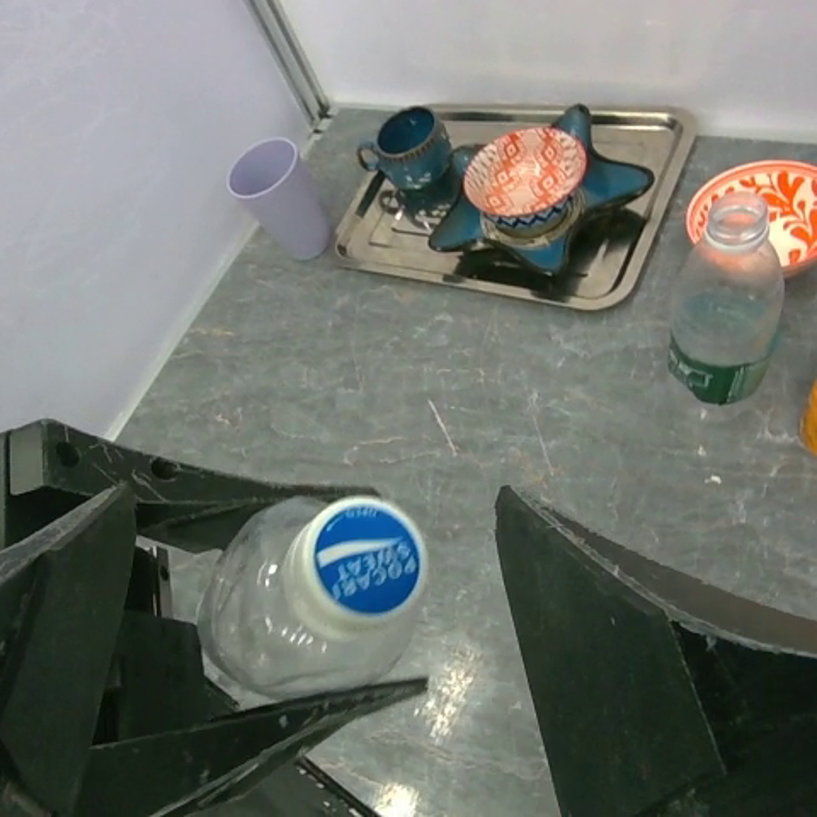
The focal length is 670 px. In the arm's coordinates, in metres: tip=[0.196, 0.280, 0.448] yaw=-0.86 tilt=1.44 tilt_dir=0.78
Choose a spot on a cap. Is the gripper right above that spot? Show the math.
Cap: at (354, 562)
Where the gripper would land: (327, 513)
Gap right in the image ~ 0.004 m
Gap up in the image ~ -0.012 m
Image right, in the arm's axes = (cos(yaw), sin(yaw)) = (cos(-0.86), sin(-0.86)) = (0.652, -0.758)
Image up, in the arm's axes = (-sin(yaw), cos(yaw)) = (0.758, 0.652)
Move = gap right * image right + gap up * image up = 0.004 * (0.652, -0.758) + (-0.012) * (0.758, 0.652) = (-0.006, -0.011) m
New position = tip + move = (0.196, 0.280) + (-0.006, -0.011) = (0.190, 0.269) m
Length of the move = sqrt((-0.006)**2 + (-0.011)**2) = 0.013 m
Lined up (within 0.02 m)? 0.013 < 0.02, so yes
